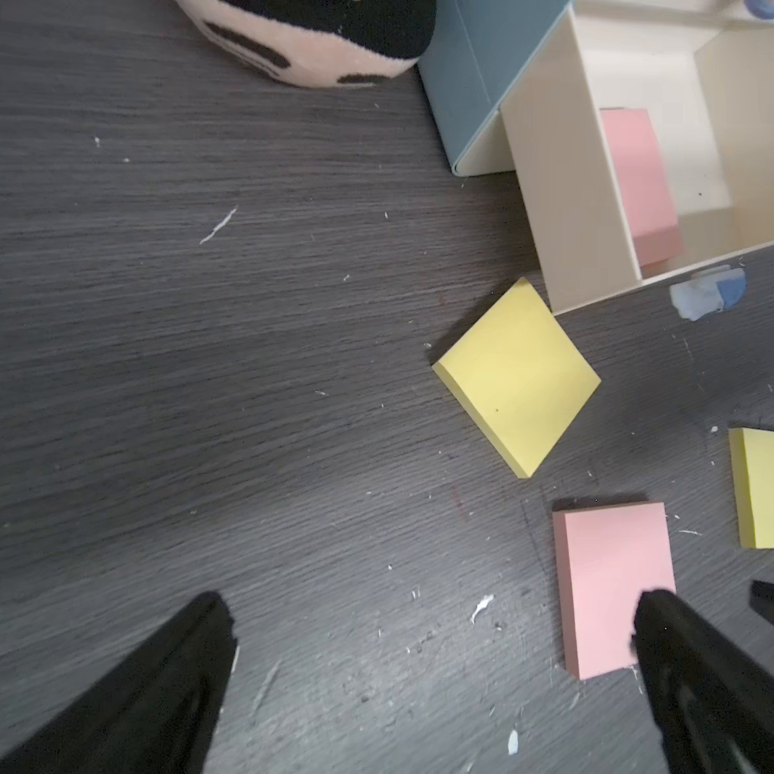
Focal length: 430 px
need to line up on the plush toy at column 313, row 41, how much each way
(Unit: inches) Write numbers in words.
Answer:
Left: two inches, up: five inches
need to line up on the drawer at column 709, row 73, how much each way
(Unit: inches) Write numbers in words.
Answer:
Right: seven inches, up: five inches
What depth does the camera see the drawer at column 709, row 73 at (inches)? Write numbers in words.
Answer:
Eleven inches
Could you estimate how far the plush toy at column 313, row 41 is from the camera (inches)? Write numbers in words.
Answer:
Seven inches
